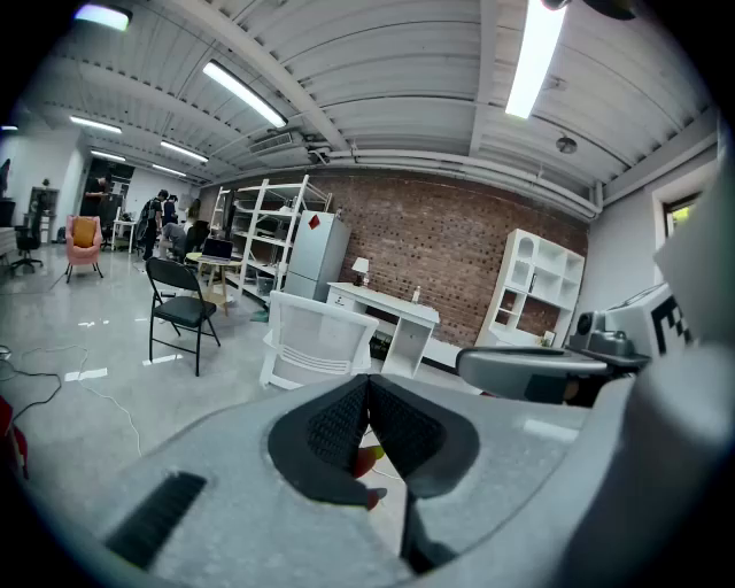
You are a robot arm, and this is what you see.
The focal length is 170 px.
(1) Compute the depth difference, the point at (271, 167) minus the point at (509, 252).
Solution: roughly 1.36 meters
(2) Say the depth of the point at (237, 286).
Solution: roughly 2.80 meters
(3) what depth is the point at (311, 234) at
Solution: roughly 2.05 meters
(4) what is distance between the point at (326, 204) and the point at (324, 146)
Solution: roughly 0.95 meters
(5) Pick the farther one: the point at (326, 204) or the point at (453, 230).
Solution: the point at (326, 204)
